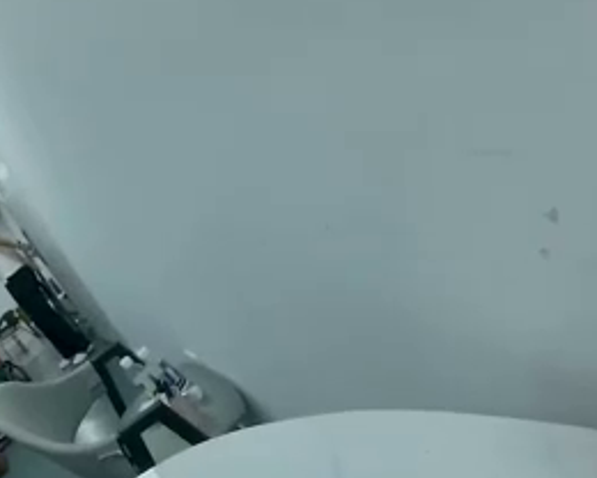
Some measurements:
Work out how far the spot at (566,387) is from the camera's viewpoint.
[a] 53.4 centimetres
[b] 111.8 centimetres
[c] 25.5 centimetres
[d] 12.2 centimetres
c
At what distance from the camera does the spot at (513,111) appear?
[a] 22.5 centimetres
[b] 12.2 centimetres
a
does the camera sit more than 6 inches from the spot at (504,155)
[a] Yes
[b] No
a
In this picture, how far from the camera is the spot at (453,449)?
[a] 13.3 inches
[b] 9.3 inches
b
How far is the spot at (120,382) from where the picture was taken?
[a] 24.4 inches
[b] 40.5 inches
b
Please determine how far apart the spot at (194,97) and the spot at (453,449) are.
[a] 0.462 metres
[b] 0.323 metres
a
